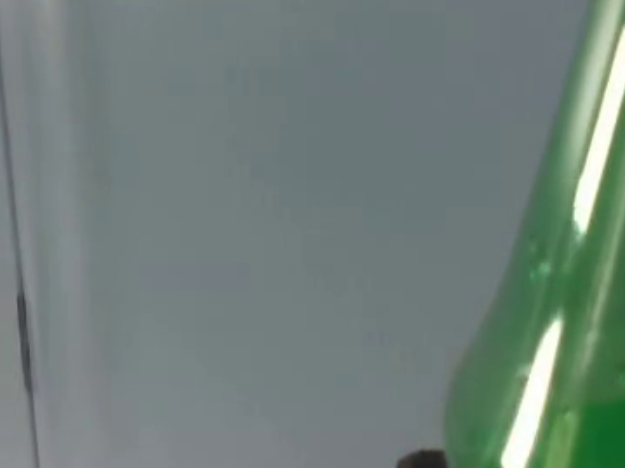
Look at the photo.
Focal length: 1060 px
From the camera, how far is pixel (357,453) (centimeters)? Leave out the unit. 33.4
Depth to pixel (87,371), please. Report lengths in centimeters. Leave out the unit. 42.1
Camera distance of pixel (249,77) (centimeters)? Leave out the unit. 33.4
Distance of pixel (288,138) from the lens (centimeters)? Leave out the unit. 32.8
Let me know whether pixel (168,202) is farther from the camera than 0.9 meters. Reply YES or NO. NO
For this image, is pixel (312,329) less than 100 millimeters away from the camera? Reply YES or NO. NO
